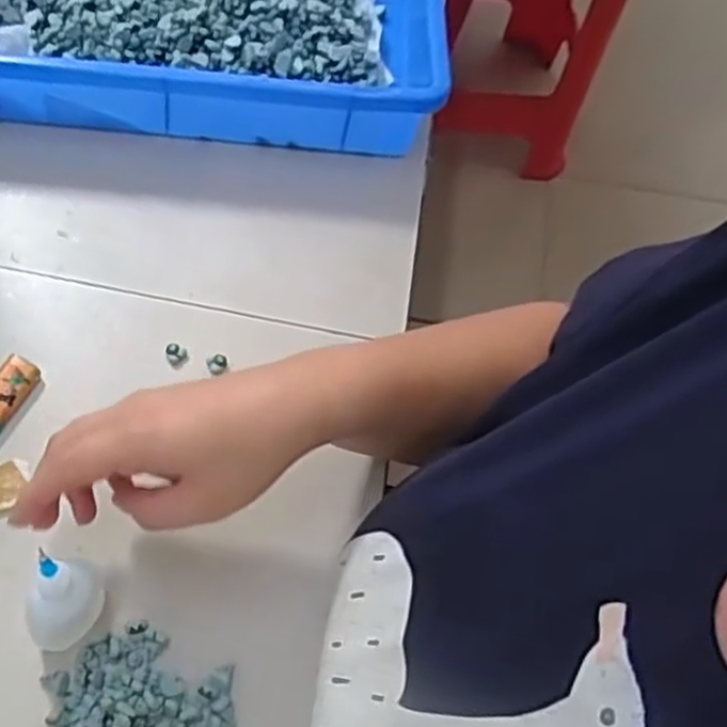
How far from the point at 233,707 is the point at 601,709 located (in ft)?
0.649

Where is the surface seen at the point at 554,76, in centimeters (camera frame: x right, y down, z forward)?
(39.5, -63.1, 196.5)

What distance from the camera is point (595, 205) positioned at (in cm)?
188.4

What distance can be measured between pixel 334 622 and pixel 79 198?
1.121ft

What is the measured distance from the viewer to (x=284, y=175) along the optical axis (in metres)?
0.582

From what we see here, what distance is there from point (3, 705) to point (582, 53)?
156.4cm

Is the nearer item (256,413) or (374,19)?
(256,413)

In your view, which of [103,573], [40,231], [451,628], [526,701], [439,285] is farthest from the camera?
[439,285]

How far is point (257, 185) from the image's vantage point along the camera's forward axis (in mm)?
573

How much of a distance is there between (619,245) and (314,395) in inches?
67.51

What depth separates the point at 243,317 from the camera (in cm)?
49.7

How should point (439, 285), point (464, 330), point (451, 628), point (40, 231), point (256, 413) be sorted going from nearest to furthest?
point (451, 628), point (256, 413), point (464, 330), point (40, 231), point (439, 285)

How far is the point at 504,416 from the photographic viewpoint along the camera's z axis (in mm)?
358

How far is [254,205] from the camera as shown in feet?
1.814

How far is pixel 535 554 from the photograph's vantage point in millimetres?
293

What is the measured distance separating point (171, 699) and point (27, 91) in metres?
0.407

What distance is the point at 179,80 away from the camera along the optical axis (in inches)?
19.94

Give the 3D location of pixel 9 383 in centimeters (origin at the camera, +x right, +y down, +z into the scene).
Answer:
(-20.8, 1.2, 42.5)

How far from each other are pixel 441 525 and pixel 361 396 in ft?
0.234

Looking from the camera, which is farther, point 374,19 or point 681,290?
point 374,19

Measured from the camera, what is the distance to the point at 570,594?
0.274 meters

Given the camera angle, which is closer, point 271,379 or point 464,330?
point 271,379

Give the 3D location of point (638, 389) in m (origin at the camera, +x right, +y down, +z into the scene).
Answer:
(0.092, 0.011, 0.307)
